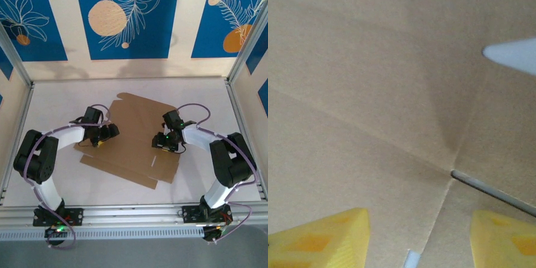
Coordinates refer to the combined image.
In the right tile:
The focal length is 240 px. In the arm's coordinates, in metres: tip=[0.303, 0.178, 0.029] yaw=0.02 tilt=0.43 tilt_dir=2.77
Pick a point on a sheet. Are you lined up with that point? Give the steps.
Sheet: pixel (346, 100)
Going straight down, the gripper lands at: (431, 200)
Offset right in the image ≈ -0.043 m
Offset up in the image ≈ 0.043 m
Image right, in the arm's axes = (cos(yaw), sin(yaw)) = (cos(0.02), sin(0.02)) = (1.000, 0.020)
Image up, in the arm's axes = (-sin(yaw), cos(yaw)) = (-0.020, 1.000)
Move = offset right · image right + offset up · image up = -0.043 · (1.000, 0.020) + 0.043 · (-0.020, 1.000) = (-0.044, 0.042) m
Target = tip + move = (0.303, 0.178) + (-0.044, 0.042) = (0.259, 0.220) m
Length of the move = √((-0.044)² + 0.042²) = 0.061 m
Lined up (within 0.02 m)? 0.061 ≥ 0.02, so no
